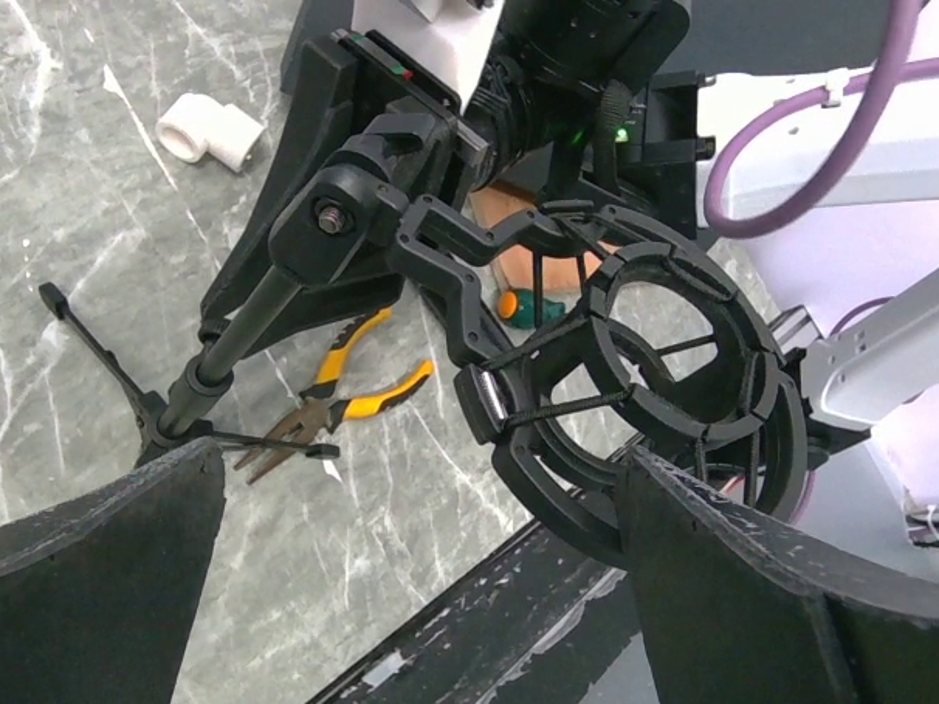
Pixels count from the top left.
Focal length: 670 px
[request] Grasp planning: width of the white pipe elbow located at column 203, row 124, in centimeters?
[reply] My estimate is 4.0 centimetres.
